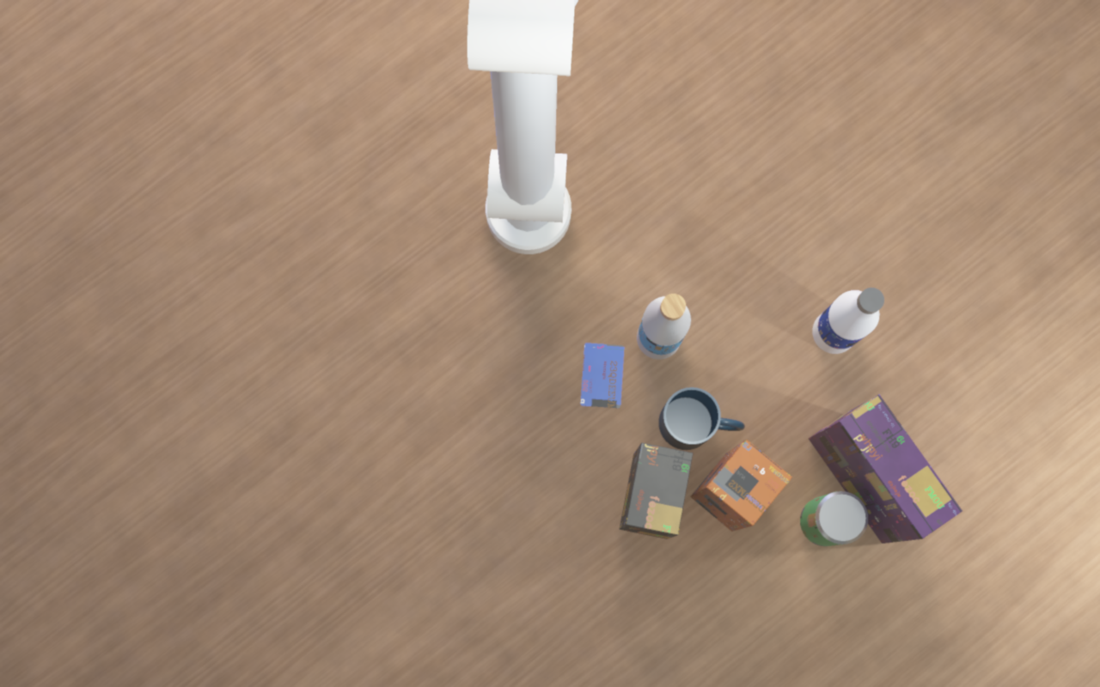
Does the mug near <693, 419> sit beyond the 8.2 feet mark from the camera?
no

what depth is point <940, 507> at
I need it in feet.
5.7 feet

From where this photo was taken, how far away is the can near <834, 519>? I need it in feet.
6.0 feet

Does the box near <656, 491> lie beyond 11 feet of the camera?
no

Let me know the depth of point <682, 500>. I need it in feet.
5.8 feet

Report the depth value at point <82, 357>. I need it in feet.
6.5 feet

